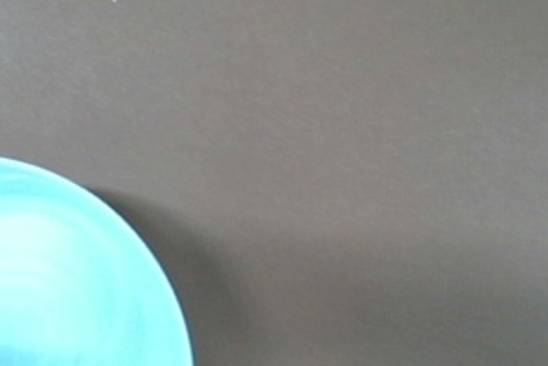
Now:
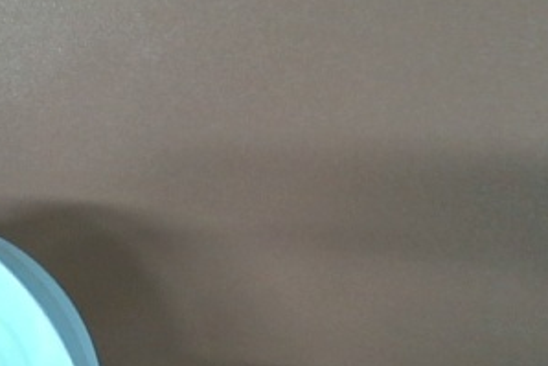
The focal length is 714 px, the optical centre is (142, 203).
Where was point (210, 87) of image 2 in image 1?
[141, 108]
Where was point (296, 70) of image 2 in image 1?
[221, 102]
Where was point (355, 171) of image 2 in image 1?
[266, 201]
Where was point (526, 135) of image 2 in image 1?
[420, 183]
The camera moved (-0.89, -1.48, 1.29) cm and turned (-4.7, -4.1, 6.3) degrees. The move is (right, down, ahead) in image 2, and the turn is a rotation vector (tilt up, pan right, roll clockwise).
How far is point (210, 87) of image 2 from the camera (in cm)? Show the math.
In image 1: (141, 108)
Lens distortion: small
Without the rotation = (141, 108) rotated by (4.7, 4.1, -6.3) degrees = (179, 45)
Shift in y = 45 - 87 = -42 px
Pixels from centre = 45 - 203 = -158 px
Depth = (focal length * move down - pixels from centre * move ahead) / shift = (714 * (-1.48) - (-158) * 1.29) / (-42) = (-1056.72 - (-203.82)) / (-42) = -852.9 / (-42) = 20.3 cm
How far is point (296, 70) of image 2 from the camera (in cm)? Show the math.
In image 1: (221, 102)
Lens distortion: small
Without the rotation = (221, 102) rotated by (4.7, 4.1, -6.3) degrees = (260, 29)
Shift in y = 29 - 70 = -41 px
Pixels from centre = 29 - 203 = -174 px
Depth = (focal length * move down - pixels from centre * move ahead) / shift = (714 * (-1.48) - (-174) * 1.29) / (-41) = (-1056.72 - (-224.46)) / (-41) = -832.26 / (-41) = 20.3 cm
